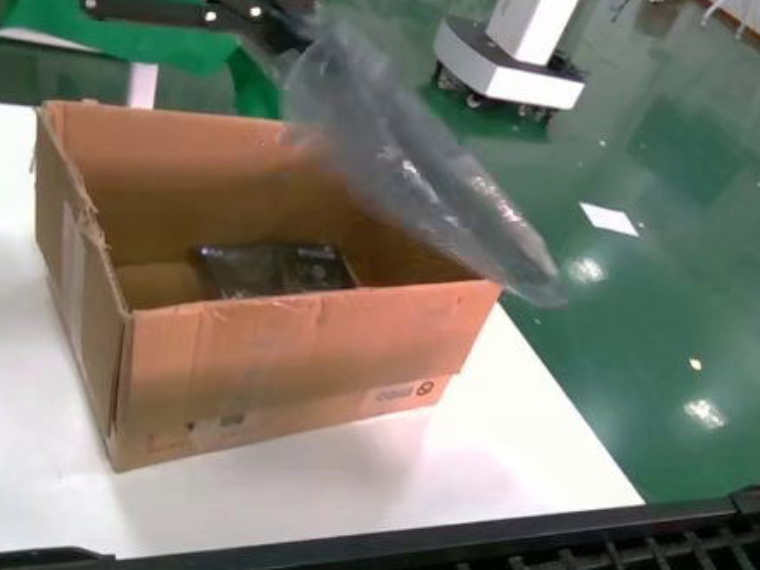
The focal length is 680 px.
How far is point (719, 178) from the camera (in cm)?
416.1
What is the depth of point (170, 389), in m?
0.469
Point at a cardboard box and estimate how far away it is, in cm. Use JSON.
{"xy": [187, 373], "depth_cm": 46.6}
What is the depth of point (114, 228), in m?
0.622
